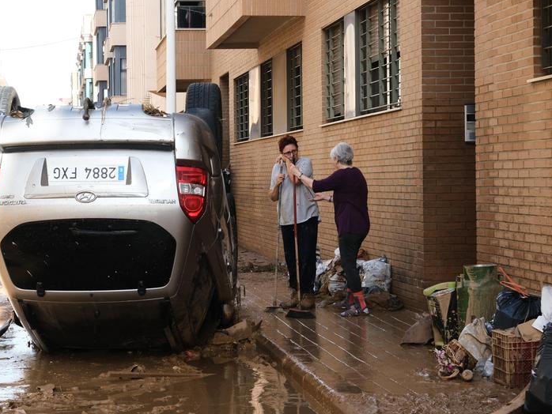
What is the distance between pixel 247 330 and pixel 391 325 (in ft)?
4.73

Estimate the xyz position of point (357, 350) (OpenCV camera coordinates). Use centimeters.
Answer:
(67, 119, 775)

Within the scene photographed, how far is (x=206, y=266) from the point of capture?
7.62m

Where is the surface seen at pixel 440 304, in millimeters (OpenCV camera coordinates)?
(1326, 785, 7488)

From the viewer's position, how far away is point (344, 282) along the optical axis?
1102 centimetres

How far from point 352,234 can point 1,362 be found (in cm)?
362

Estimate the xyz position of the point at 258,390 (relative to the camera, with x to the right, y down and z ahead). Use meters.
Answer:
(-0.12, 1.35, 6.84)

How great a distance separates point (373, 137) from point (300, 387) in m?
4.96

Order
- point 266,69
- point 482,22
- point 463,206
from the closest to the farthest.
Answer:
point 482,22
point 463,206
point 266,69

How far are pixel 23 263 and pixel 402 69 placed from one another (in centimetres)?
499

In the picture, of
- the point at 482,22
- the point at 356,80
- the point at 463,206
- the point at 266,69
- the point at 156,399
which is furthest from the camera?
the point at 266,69

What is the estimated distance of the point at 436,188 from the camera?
32.3 feet

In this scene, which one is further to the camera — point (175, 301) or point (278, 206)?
point (278, 206)

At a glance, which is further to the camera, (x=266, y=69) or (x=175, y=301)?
(x=266, y=69)

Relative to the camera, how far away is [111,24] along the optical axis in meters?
44.3

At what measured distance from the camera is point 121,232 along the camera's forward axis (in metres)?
7.02

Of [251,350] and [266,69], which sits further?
[266,69]

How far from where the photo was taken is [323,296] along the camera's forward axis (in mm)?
11138

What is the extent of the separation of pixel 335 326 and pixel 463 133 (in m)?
2.54

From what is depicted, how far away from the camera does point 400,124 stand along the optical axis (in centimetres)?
1036

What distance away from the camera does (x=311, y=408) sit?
6.29 meters

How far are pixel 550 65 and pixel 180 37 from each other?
16196mm

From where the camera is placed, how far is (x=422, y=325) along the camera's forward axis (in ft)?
26.0
